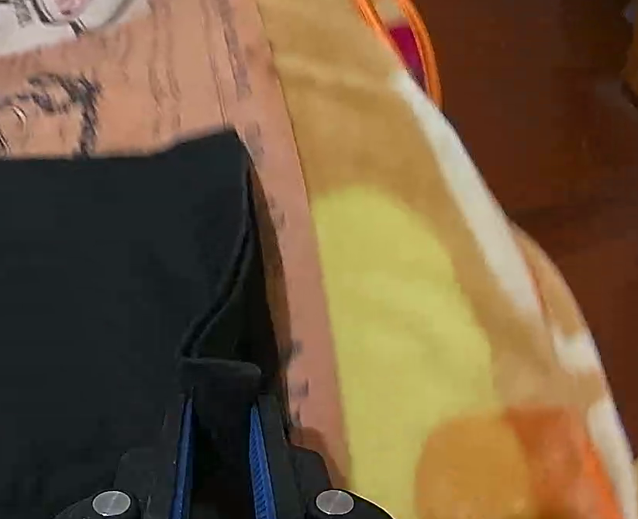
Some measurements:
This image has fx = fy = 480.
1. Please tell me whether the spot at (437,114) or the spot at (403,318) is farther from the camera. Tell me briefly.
The spot at (437,114), it's more distant.
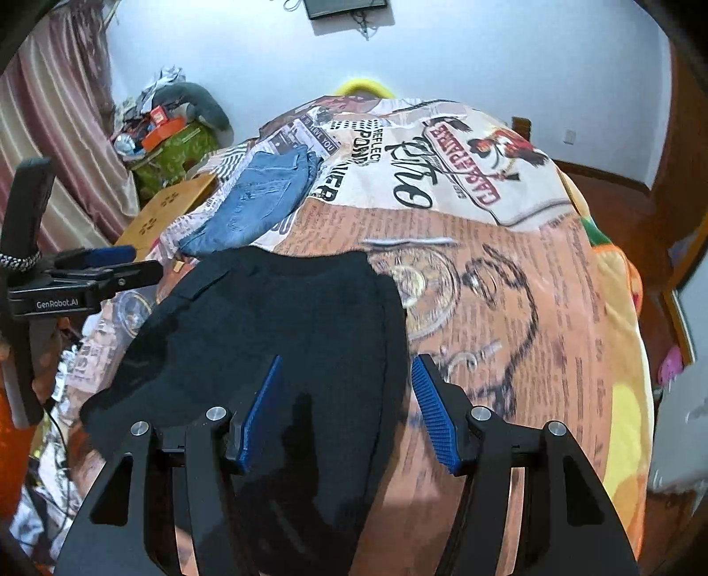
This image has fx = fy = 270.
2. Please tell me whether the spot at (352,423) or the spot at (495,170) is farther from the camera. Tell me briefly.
The spot at (495,170), it's more distant.
